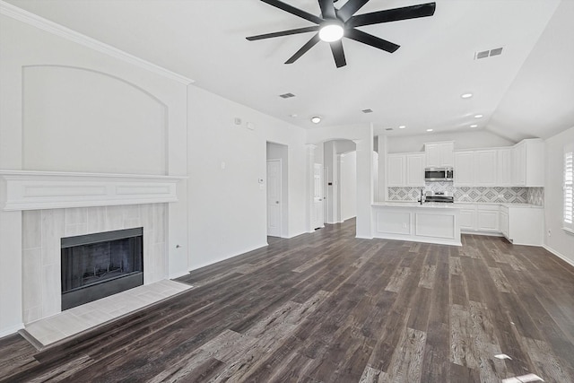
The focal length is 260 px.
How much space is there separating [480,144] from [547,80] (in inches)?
177

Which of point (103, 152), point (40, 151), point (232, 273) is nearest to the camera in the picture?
point (40, 151)

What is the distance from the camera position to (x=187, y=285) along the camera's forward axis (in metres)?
3.74

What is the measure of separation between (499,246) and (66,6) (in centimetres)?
846

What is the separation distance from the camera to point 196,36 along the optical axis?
3.04 metres

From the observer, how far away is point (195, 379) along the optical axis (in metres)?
1.94

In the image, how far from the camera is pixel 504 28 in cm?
301

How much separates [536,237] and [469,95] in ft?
12.7

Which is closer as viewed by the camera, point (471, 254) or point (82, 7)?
point (82, 7)

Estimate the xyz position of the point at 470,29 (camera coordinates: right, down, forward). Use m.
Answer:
(2.09, -1.85, 3.02)

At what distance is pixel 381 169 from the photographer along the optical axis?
8.76 meters

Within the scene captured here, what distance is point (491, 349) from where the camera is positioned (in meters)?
2.30

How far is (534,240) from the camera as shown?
615 centimetres

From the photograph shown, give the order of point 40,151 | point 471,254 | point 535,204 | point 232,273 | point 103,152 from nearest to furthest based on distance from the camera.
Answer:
point 40,151, point 103,152, point 232,273, point 471,254, point 535,204

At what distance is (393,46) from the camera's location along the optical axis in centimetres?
256

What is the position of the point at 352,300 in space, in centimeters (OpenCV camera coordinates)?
(82, 135, 329)

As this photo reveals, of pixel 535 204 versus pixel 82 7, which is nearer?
pixel 82 7

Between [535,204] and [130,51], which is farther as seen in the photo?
[535,204]

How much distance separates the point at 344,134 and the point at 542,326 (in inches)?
213

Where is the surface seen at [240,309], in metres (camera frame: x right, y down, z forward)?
(-0.53, 1.36, 3.05)

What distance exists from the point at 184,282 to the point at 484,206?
7.93 metres

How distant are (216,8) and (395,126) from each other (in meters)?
6.06

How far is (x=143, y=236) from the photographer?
12.4ft
